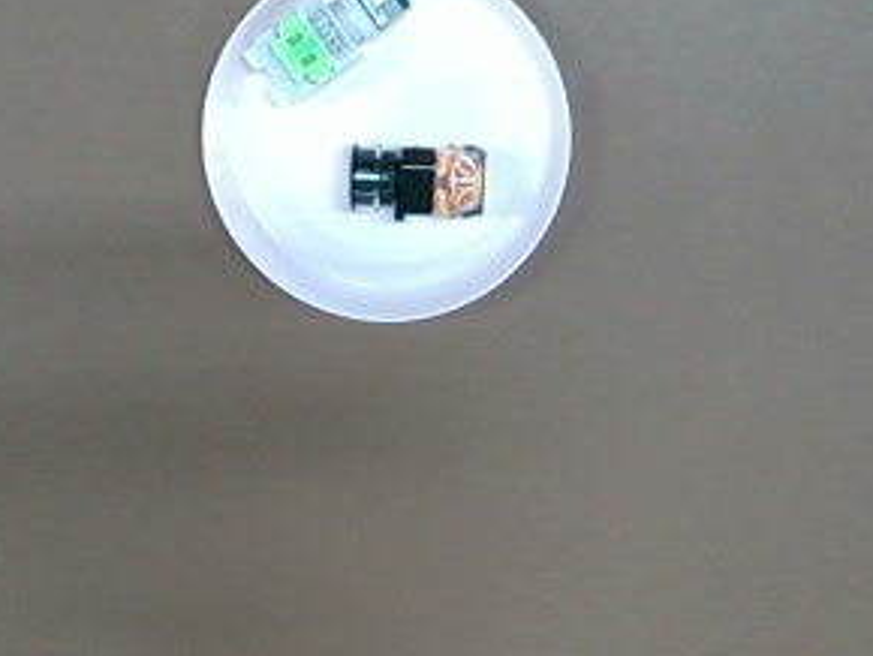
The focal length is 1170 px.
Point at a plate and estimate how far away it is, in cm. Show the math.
Position in the image: (465, 73)
Endpoints: (203, 136), (570, 136)
Apparent size = 570 - 203 = 367 px
Actual size ≈ 18.5 cm
Distance from the camera = focal length · actual size / apparent size = 1170 · 18.5 / 367 = 59.0 cm
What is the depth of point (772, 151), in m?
0.59
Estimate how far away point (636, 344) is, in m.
0.61
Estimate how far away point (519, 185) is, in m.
0.60
